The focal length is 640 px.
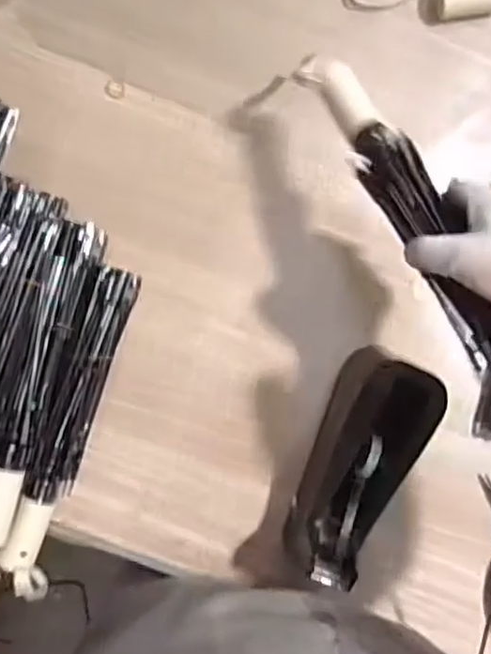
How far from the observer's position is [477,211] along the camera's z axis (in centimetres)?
42.5

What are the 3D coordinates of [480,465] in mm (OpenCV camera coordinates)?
(229, 135, 609)

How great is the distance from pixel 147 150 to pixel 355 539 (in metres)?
0.396

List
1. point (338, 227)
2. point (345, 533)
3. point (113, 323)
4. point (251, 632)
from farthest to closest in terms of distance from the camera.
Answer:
1. point (338, 227)
2. point (113, 323)
3. point (345, 533)
4. point (251, 632)

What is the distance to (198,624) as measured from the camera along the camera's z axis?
424 mm

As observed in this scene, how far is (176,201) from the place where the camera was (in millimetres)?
611

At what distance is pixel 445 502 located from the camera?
61.4 centimetres

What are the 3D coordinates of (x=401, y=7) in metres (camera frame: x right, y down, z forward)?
(0.150, -0.307, 0.606)

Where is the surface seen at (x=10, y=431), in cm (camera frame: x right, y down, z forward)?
(-19.2, 8.6, 53.8)

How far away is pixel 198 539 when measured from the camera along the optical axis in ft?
2.001

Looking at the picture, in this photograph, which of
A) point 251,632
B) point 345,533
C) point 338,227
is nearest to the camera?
point 251,632

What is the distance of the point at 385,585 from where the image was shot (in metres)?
0.608

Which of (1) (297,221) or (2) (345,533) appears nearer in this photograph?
(2) (345,533)

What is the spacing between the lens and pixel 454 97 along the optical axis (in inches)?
24.07

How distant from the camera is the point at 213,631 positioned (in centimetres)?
40.7

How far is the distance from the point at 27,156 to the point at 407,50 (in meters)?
0.370

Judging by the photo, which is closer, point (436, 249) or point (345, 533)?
point (436, 249)

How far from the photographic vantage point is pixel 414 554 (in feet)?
2.009

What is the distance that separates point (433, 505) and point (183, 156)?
41.3 centimetres

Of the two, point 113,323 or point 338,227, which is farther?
point 338,227

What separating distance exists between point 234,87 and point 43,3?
0.190m

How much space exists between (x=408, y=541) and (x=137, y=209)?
41.3 centimetres

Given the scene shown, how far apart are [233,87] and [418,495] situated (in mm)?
438
